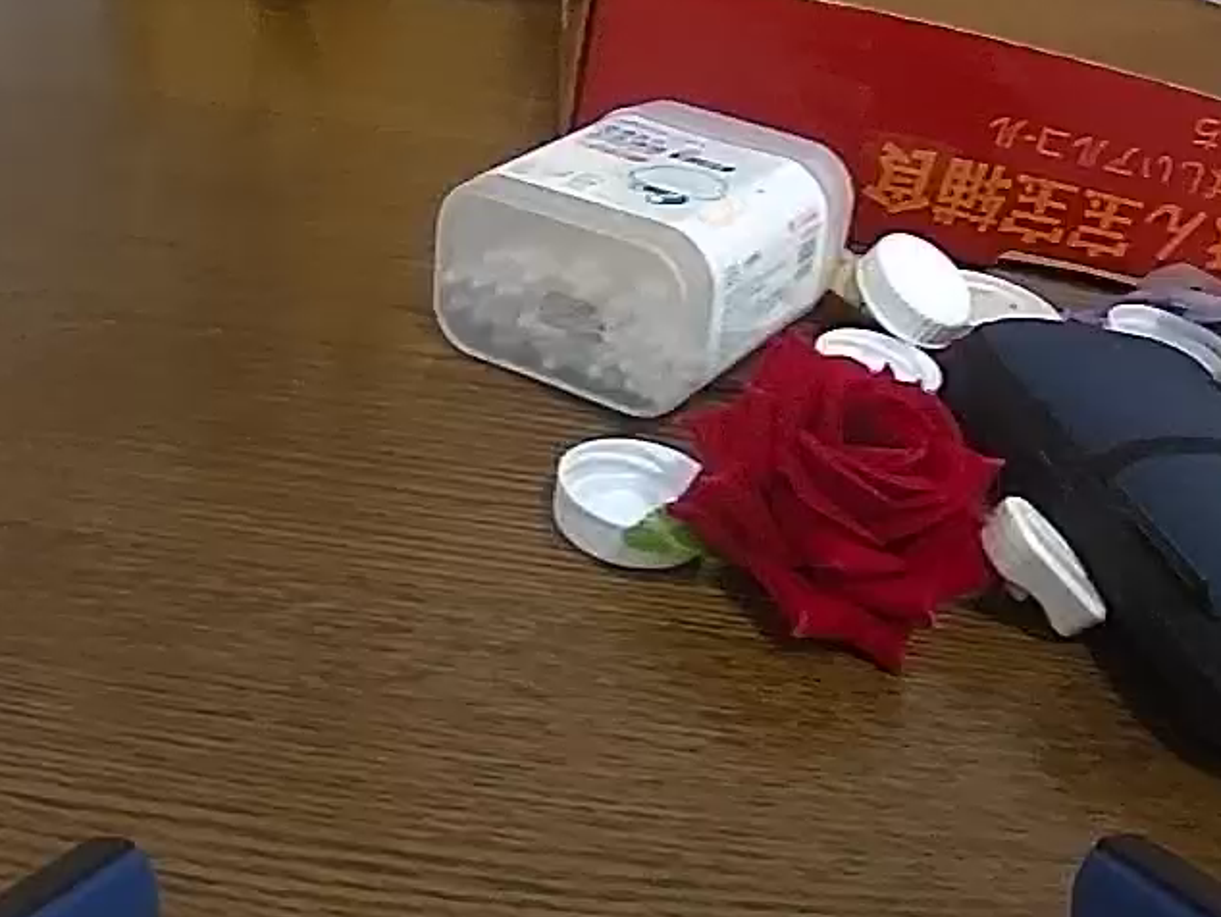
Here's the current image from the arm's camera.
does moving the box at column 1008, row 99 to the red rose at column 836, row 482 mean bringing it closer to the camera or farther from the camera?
Closer.

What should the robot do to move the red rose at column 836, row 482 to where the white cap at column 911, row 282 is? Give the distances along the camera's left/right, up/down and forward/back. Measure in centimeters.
Right by 3.4 cm; up by 4.9 cm; forward by 10.0 cm.

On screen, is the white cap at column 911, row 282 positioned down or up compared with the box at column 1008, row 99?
Down.

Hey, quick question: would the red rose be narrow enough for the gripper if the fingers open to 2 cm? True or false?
False.

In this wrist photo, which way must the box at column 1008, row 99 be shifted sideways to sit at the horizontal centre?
Left.

